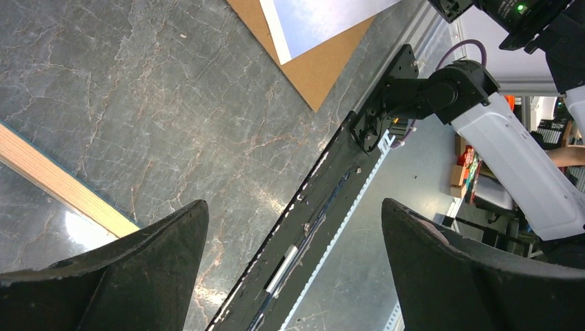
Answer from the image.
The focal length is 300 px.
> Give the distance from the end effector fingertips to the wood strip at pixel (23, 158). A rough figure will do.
It's 19 centimetres.
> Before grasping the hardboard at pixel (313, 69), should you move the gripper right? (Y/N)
Y
